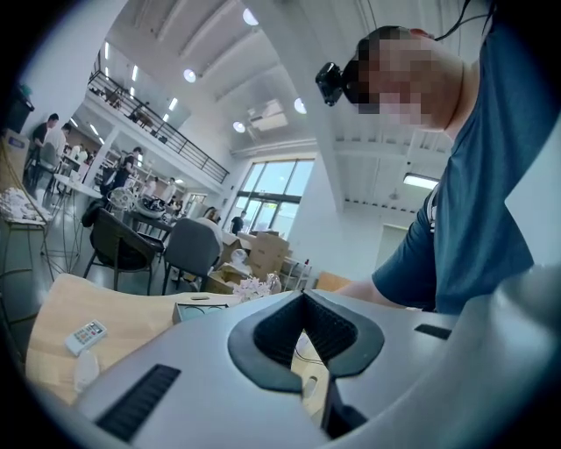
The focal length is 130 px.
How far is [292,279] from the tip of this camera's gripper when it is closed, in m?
2.977

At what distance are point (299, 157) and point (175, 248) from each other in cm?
515.2

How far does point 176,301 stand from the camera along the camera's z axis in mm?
476

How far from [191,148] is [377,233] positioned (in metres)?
7.248

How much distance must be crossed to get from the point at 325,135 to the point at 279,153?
425.2 cm

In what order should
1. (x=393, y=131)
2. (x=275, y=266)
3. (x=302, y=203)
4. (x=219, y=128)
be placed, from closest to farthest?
(x=393, y=131), (x=275, y=266), (x=302, y=203), (x=219, y=128)

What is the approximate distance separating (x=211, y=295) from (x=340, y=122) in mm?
2305

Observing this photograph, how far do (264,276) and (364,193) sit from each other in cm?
284.5

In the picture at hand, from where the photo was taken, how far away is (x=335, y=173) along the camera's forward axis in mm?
2175

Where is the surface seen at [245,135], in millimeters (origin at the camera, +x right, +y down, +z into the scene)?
(-1844, -4152, 5426)

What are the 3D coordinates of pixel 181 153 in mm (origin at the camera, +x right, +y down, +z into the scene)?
(-4203, -2830, 4185)

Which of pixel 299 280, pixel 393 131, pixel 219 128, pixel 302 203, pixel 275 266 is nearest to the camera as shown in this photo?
pixel 393 131

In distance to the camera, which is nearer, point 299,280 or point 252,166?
point 299,280

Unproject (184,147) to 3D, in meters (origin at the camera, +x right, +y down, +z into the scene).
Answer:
(-4.106, -3.111, 4.215)

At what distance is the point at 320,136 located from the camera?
155.7cm

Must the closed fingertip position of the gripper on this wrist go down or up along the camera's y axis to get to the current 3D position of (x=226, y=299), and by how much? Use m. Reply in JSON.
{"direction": "down", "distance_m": 0.422}

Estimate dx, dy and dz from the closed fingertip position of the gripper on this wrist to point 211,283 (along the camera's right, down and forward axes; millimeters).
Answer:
(-891, 666, 1290)

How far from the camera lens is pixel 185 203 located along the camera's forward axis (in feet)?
18.824

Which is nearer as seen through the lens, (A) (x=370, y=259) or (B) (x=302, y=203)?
(A) (x=370, y=259)

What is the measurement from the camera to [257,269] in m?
2.370

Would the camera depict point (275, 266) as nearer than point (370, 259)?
Yes

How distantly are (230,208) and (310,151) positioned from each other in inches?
158.18

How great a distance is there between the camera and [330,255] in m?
3.246

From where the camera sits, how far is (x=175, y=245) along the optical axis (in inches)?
33.77

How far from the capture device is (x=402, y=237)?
105.14 inches

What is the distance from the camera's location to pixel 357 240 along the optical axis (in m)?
3.083

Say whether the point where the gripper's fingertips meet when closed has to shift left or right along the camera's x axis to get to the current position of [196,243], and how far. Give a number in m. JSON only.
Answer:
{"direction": "left", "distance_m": 0.687}
